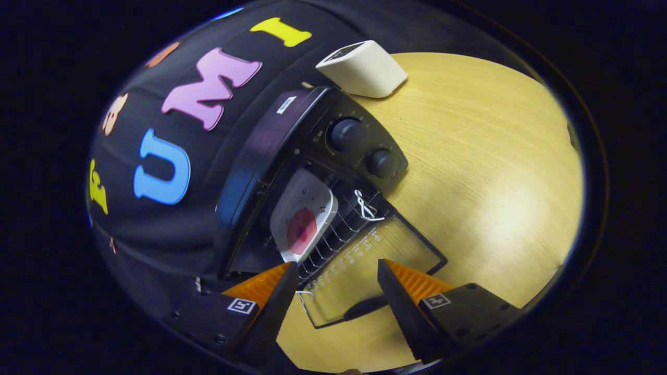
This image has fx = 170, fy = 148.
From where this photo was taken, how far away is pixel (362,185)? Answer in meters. 0.202m
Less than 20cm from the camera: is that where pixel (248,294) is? yes
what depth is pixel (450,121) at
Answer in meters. 0.219m
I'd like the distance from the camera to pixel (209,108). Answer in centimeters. 42.1cm
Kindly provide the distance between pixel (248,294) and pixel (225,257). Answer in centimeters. 12.2cm
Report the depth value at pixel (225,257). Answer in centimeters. 16.6cm
